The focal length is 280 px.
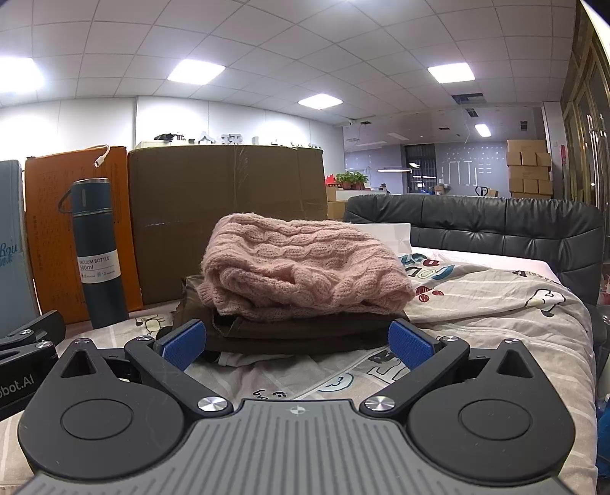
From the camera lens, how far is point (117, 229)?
1.236 feet

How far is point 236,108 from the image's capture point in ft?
13.069

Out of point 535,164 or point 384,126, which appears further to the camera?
point 384,126

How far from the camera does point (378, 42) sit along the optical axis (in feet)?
7.360

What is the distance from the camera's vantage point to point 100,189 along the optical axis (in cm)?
29.9

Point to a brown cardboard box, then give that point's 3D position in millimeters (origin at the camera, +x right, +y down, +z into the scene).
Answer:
(222, 184), at (-137, -124, 485)

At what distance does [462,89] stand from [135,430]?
4543 mm

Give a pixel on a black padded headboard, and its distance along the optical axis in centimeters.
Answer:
(496, 229), 125.6 centimeters

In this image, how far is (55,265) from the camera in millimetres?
320

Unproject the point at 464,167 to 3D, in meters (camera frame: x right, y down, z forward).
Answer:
(3.605, -1.893, 5.284)

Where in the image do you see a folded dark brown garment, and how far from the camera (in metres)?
(305, 331), 0.253 metres

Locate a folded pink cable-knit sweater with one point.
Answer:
[301, 267]

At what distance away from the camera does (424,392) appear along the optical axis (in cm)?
6.2

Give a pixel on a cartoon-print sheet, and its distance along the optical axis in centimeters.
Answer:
(477, 305), 31.0 centimeters

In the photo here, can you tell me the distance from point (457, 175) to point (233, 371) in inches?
257.94

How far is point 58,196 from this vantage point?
31.1 cm

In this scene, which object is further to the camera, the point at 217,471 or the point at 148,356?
the point at 148,356

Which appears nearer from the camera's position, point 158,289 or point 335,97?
point 158,289

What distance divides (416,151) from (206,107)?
444.9cm

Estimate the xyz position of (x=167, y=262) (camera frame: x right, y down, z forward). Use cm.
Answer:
(-22.1, 1.5, 44.3)

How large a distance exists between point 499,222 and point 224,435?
5.312 feet

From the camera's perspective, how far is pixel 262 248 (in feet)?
0.934

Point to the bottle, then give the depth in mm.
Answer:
(97, 259), 308 mm
